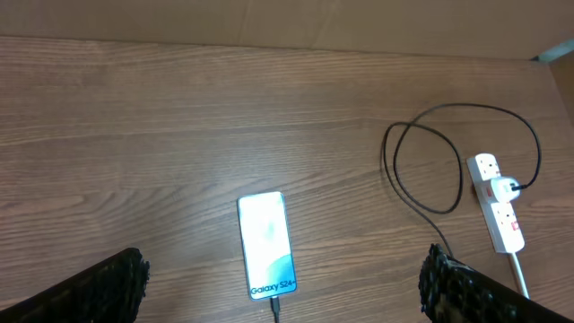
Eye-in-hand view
Width across the phone, please. In cm, please.
7 centimetres
Work out how long the phone is. In cm, please.
16 centimetres
How far off is the phone from whoever took this picture (cm)?
46 centimetres
